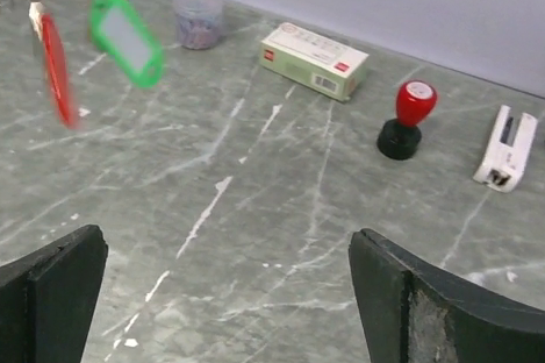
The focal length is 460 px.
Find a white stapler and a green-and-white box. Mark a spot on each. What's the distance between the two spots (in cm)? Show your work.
White stapler: pixel (500, 170), depth ≈ 42.4 cm
Green-and-white box: pixel (312, 59), depth ≈ 49.7 cm
Offset across the image ≈ 20.6 cm
Depth offset = 49.7 - 42.4 = 7.3 cm
Total distance = sqrt(offset across the image^2 + depth offset^2) = sqrt(20.6^2 + 7.3^2) = 21.9 cm
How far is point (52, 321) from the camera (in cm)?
10.6
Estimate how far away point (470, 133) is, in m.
0.490
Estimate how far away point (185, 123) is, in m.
0.481
